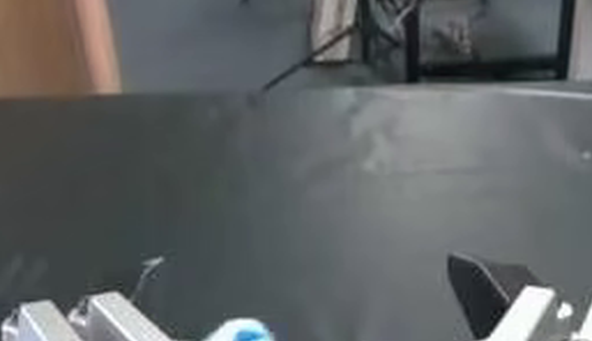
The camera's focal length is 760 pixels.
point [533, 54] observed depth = 2768mm
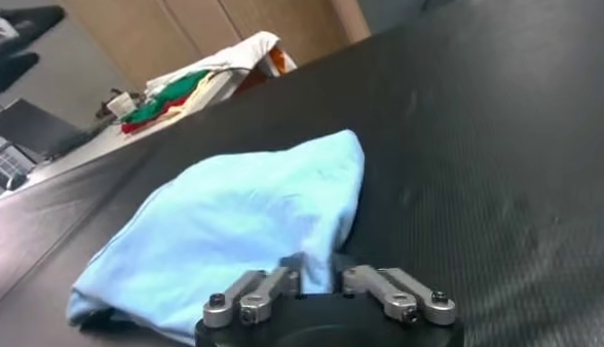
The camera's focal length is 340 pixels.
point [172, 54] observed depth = 2203mm
